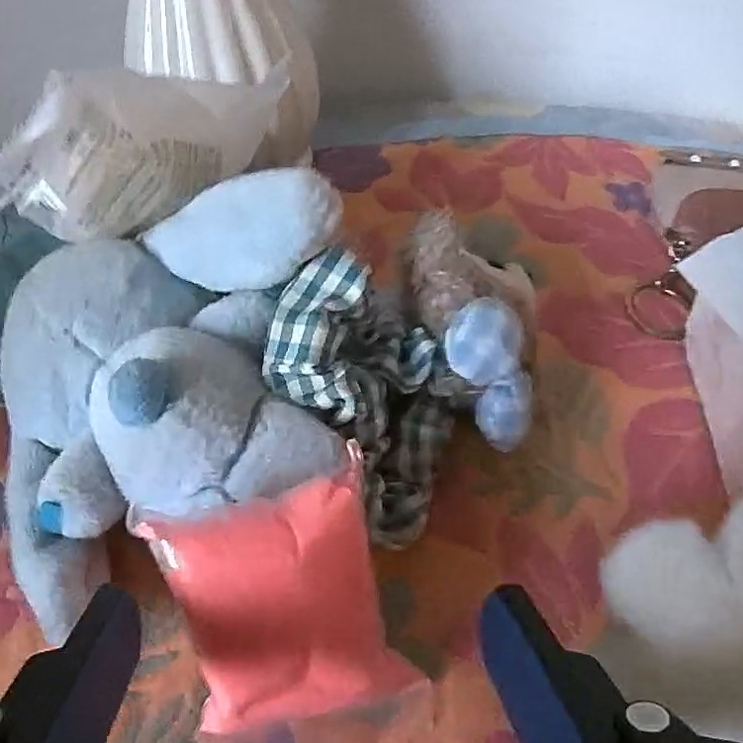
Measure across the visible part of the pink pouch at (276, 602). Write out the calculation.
True size: about 3.8 cm
Endpoints: (191, 632), (372, 570)
Size in the image = sqrt((372 - 191)^2 + (632 - 570)^2) = 191 px
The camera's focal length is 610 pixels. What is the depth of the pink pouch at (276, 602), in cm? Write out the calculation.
Distance = focal length * true size / size in the image = 610 * 3.8 / 191 = 12.1 cm
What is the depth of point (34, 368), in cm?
16.6
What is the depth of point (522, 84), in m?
0.320
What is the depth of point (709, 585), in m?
0.093
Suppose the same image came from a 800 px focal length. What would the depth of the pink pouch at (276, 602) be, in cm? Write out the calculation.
Distance = focal length * true size / size in the image = 800 * 3.8 / 191 = 15.9 cm
